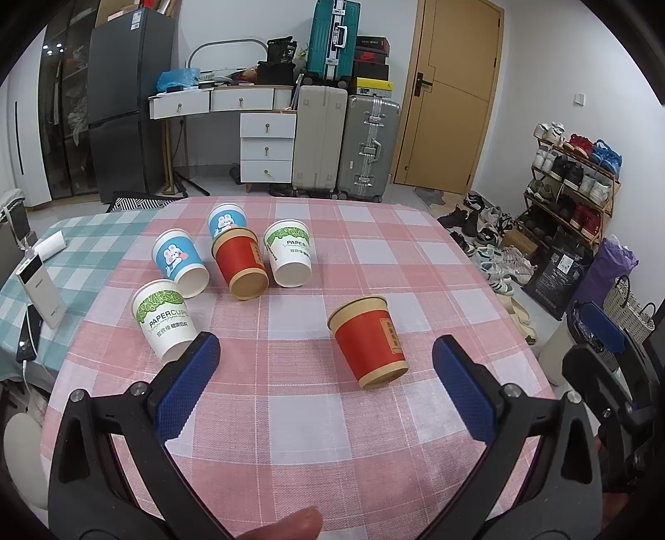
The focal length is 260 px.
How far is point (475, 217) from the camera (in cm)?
175.9
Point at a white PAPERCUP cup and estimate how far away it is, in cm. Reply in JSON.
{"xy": [164, 320], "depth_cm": 22.6}
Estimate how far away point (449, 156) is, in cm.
225.5
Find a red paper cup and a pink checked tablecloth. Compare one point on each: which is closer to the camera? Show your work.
Red paper cup: at (368, 342), depth ≈ 24.5 cm
Pink checked tablecloth: at (332, 435), depth ≈ 21.2 cm
Depths: 21.2 < 24.5
Answer: pink checked tablecloth
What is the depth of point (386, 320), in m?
0.262
